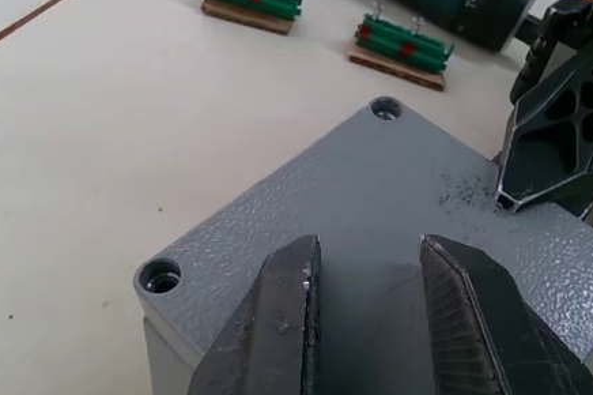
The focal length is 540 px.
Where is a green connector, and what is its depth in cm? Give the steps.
Position in the image: (378, 34)
Edge pixels: (357, 28), (446, 60)
Apparent size = √((446 − 357)² + (60 − 28)²) = 95 px
Real size ≈ 4.6 cm
Depth = focal length × real size ÷ apparent size = 540 × 4.6 ÷ 95 = 26.1 cm
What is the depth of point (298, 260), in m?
0.091
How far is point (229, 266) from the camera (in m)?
0.103
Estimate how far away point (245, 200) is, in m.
0.114
